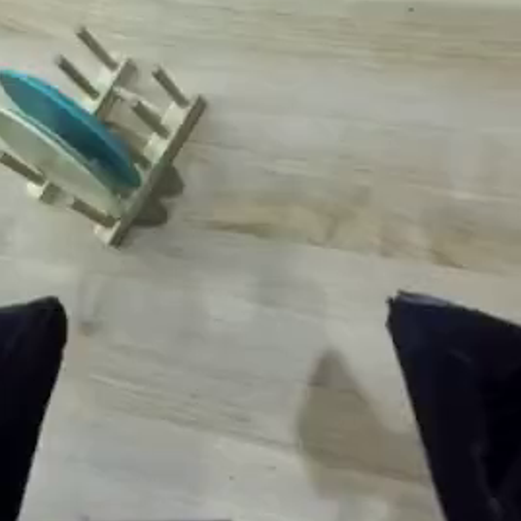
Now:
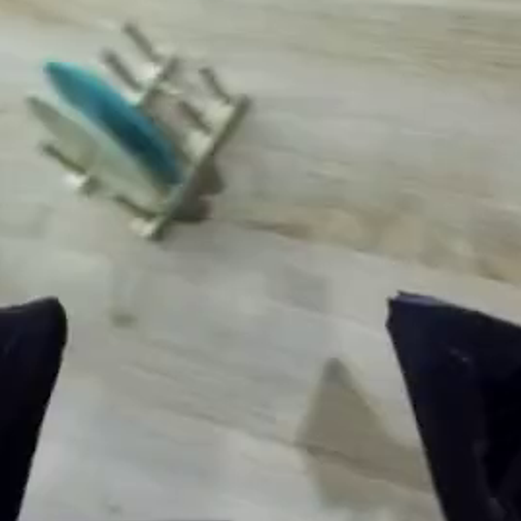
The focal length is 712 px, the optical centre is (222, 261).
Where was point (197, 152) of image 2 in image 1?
[155, 155]
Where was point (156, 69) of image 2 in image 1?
[111, 74]
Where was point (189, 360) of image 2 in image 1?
[156, 362]
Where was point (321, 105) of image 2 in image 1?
[276, 103]
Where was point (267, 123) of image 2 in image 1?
[222, 123]
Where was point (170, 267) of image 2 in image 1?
[132, 271]
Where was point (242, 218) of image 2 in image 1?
[201, 219]
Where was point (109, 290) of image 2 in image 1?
[74, 297]
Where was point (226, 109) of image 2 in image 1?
[181, 111]
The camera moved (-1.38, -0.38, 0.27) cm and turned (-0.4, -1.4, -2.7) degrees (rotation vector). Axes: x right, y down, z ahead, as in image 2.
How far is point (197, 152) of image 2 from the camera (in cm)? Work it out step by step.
In image 1: (155, 155)
Lens distortion: small
Corrected for the turn = (155, 155) rotated by (0.4, 1.4, 2.7) degrees = (178, 147)
Shift in x = 178 - 197 = -19 px
Pixels from centre = 178 - 222 = -44 px
Depth = (focal length × move right - pixels from centre × move ahead) / shift = (712 × (-1.38) - (-44) × 0.27) / (-19) = (-982.56 - (-11.88)) / (-19) = -970.68 / (-19) = 51.1 cm
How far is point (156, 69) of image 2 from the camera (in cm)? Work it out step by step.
In image 1: (111, 74)
Lens distortion: small
Corrected for the turn = (111, 74) rotated by (0.4, 1.4, 2.7) degrees = (138, 65)
Shift in x = 138 - 156 = -18 px
Pixels from centre = 138 - 222 = -84 px
Depth = (focal length × move right - pixels from centre × move ahead) / shift = (712 × (-1.38) - (-84) × 0.27) / (-18) = (-982.56 - (-22.68)) / (-18) = -959.88 / (-18) = 53.3 cm
